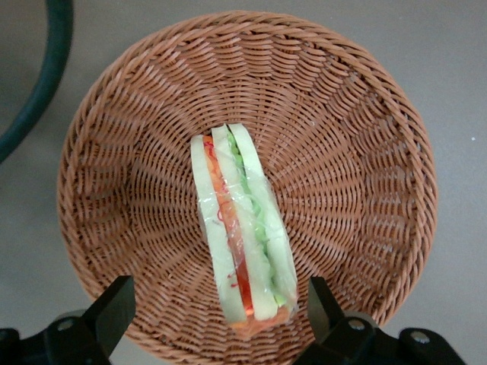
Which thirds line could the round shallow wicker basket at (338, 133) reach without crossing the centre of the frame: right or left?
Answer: right
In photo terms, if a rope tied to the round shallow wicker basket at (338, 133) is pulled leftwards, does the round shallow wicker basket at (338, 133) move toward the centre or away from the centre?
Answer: toward the centre
